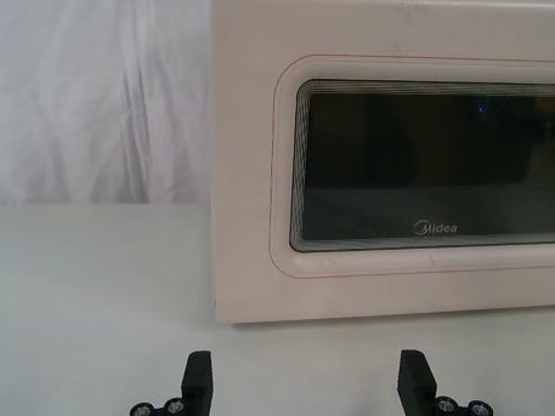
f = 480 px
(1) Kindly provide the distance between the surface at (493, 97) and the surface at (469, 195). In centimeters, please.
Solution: It's about 8cm.
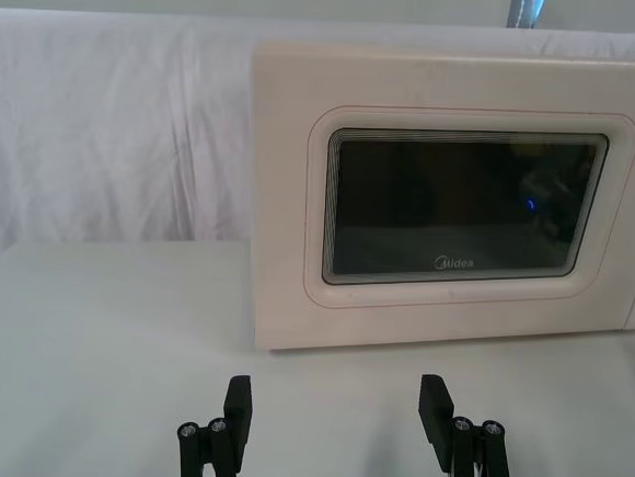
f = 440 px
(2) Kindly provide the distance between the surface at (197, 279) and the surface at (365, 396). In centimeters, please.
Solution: It's about 27cm.
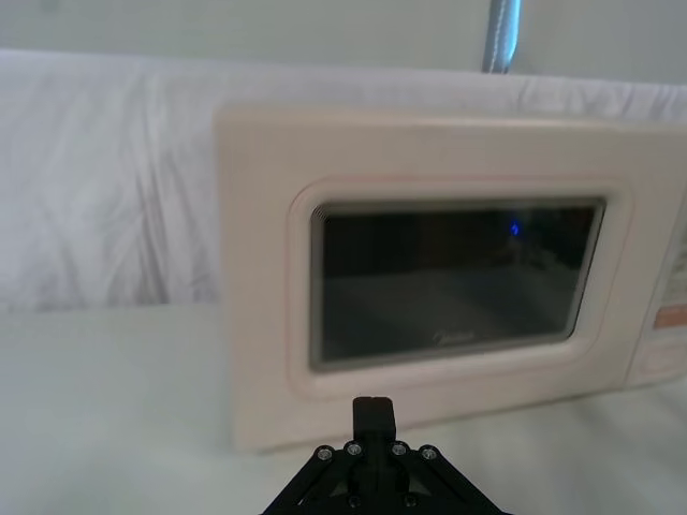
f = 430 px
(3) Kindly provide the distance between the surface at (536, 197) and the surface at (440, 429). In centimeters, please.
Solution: It's about 20cm.
